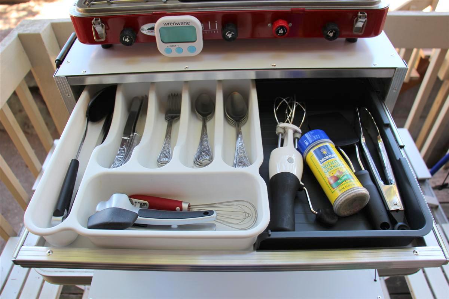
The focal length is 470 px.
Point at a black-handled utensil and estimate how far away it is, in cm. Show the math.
Location: (93, 116)
Endpoints: (54, 225), (108, 86)
Span in pixels = sqrt((108 - 54)**2 + (225 - 86)**2) = 149 px
Physical span ~ 26.5 cm
Distance from the camera = focal length * physical span / span in pixels = 470 * 26.5 / 149 = 83.6 cm
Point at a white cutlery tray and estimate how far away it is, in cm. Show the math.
Location: (153, 175)
Endpoints: (35, 193), (261, 148)
Span in pixels = sqrt((261 - 35)**2 + (193 - 148)**2) = 230 px
Physical span ~ 36.4 cm
Distance from the camera = focal length * physical span / span in pixels = 470 * 36.4 / 230 = 74.4 cm
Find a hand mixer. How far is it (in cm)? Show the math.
Location: (289, 171)
Endpoints: (283, 98), (292, 229)
Span in pixels = sqrt((292 - 283)**2 + (229 - 98)**2) = 131 px
Physical span ~ 21.2 cm
Distance from the camera = focal length * physical span / span in pixels = 470 * 21.2 / 131 = 76.1 cm
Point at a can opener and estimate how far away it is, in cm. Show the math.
Location: (138, 215)
Endpoints: (89, 216), (215, 217)
Span in pixels = sqrt((215 - 89)**2 + (217 - 216)**2) = 126 px
Physical span ~ 18.3 cm
Distance from the camera = focal length * physical span / span in pixels = 470 * 18.3 / 126 = 68.3 cm
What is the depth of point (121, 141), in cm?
82.4
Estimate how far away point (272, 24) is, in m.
0.790
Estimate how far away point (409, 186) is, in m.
0.721
